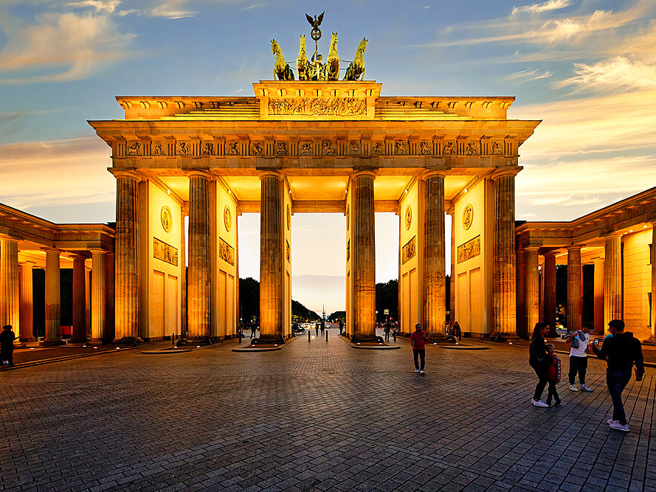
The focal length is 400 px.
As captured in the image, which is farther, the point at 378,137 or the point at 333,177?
the point at 333,177

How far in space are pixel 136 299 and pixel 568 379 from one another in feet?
83.7

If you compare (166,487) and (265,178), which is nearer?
(166,487)

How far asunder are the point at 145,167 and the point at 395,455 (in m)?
27.3

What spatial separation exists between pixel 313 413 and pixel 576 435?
4669 mm

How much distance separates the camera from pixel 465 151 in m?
29.0

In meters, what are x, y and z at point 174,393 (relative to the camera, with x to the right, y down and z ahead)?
(-4.03, 3.87, 10.39)

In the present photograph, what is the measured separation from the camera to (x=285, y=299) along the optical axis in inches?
1412

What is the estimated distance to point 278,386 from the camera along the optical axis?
11437 mm

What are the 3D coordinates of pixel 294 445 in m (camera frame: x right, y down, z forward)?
(-0.53, 3.14, 6.30)

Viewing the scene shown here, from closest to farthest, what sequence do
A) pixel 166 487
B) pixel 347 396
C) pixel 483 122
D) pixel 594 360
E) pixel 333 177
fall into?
pixel 166 487, pixel 347 396, pixel 594 360, pixel 483 122, pixel 333 177

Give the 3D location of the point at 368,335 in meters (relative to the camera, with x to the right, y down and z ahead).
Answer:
(2.66, 5.91, 26.77)

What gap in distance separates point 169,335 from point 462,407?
29818 mm

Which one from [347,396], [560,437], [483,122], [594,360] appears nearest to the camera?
[560,437]

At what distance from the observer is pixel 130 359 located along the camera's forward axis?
1896cm

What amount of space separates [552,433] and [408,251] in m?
29.5

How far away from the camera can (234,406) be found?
886 cm

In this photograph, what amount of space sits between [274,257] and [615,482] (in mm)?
24077

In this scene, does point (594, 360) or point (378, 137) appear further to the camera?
point (378, 137)

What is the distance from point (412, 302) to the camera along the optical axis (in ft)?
111

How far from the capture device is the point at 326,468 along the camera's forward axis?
5.43m

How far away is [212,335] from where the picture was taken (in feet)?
93.7

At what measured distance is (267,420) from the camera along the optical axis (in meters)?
7.70
